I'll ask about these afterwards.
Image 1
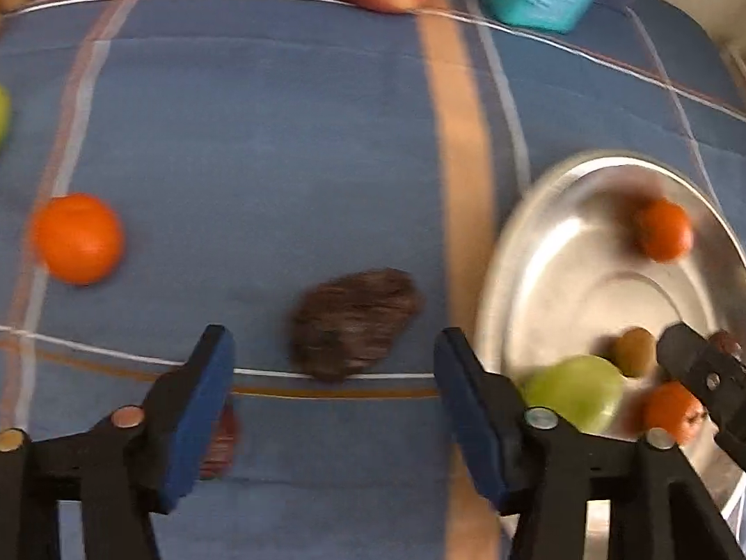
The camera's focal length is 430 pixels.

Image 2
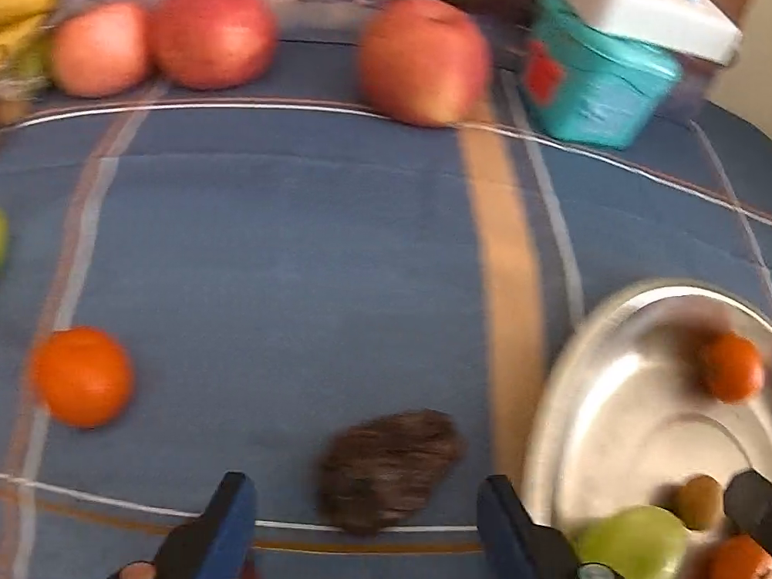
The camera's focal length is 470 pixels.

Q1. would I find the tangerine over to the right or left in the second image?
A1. left

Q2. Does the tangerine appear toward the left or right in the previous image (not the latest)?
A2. left

